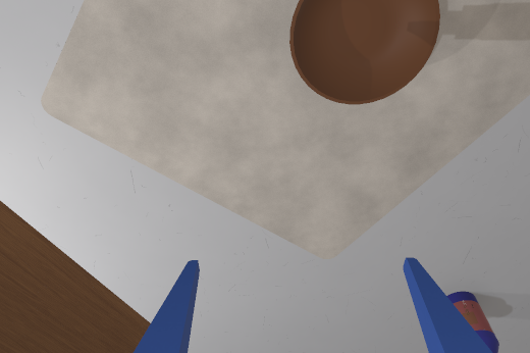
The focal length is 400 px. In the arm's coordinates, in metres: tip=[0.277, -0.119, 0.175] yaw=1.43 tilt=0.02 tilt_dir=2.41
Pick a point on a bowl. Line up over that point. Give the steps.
Bowl: pixel (365, 28)
Spot straight below the gripper: (276, 29)
Error right in the image ≈ 0.075 m
Error up in the image ≈ 0.001 m
Image right, in the arm's axes = (cos(yaw), sin(yaw)) = (cos(1.43), sin(1.43)) = (0.140, 0.990)
Image up, in the arm's axes = (-sin(yaw), cos(yaw)) = (-0.990, 0.140)
Move = error right · image right + error up · image up = 0.075 · (0.140, 0.990) + 0.001 · (-0.990, 0.140) = (0.010, 0.074) m
Target = tip + move = (0.277, -0.119) + (0.010, 0.074) = (0.287, -0.045) m
Length of the move = √(0.010² + 0.074²) = 0.075 m
Lined up before moving (within 0.02 m)? 0.075 ≥ 0.02, so no
